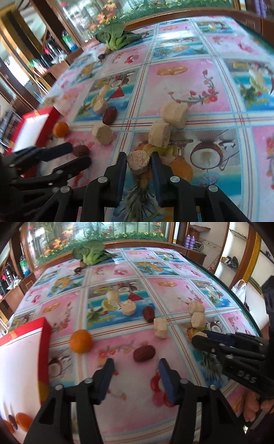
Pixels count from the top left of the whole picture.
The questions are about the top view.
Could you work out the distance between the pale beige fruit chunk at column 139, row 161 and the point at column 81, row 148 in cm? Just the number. 8.6
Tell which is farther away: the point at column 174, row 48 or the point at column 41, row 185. point at column 174, row 48
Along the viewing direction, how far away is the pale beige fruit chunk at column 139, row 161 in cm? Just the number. 10.8
